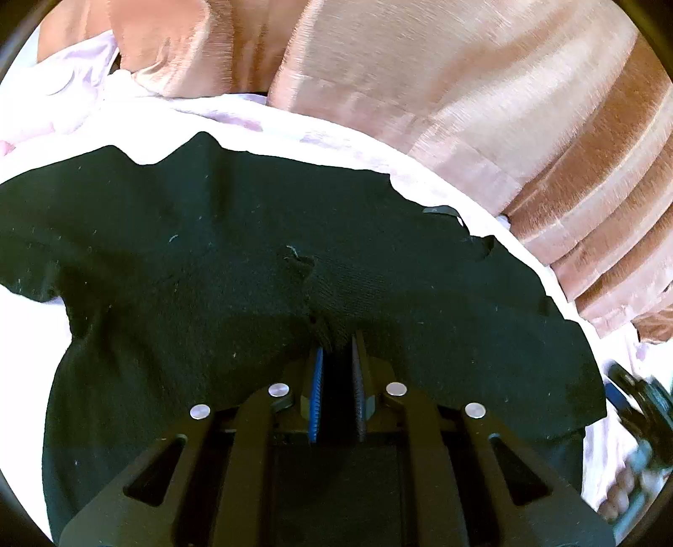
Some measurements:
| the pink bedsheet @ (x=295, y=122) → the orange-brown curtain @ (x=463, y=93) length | 16.0 cm |
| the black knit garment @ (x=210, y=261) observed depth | 11.8 cm |
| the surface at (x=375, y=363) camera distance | 9.3 cm |
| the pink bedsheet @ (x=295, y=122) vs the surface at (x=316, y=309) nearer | the surface at (x=316, y=309) |
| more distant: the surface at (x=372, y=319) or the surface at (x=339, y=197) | the surface at (x=339, y=197) |
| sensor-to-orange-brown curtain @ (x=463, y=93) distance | 17.4 cm |
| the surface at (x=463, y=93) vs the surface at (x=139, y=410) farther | the surface at (x=463, y=93) |
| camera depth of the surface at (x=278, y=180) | 16.1 cm |
